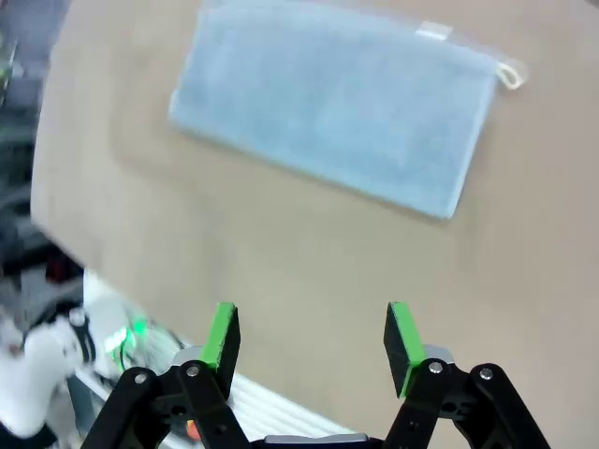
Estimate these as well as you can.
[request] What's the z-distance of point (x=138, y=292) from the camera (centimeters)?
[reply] Close to 48.1 centimeters.
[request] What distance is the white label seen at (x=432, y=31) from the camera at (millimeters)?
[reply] 282 millimeters.
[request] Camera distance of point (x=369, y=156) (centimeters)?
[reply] That's 33.0 centimeters.
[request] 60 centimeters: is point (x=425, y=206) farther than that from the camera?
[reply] no
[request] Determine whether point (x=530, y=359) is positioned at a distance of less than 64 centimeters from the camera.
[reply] yes
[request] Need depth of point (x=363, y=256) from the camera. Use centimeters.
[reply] About 35.2 centimeters from the camera.
